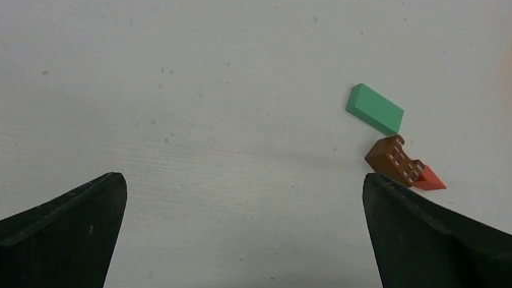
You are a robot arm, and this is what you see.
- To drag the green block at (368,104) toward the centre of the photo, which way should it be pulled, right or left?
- left
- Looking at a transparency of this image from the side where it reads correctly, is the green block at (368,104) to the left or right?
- right
